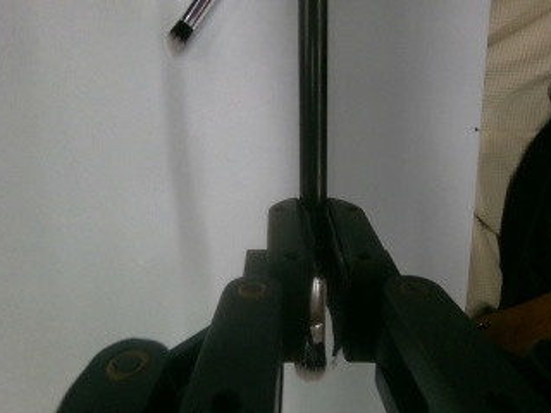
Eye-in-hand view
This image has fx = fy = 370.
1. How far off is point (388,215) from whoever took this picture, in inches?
7.0in
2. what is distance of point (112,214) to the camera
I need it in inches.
6.5in
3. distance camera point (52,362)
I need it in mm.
168mm
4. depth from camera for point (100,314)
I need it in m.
0.169m
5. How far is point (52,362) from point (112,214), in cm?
7.3cm
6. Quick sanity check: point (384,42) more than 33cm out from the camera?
no
